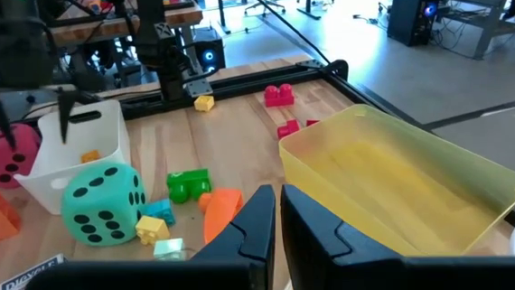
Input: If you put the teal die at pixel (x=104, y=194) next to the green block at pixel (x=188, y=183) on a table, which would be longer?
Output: teal die
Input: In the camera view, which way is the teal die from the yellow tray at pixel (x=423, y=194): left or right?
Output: left
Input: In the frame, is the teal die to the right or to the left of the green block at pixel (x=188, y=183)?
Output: left
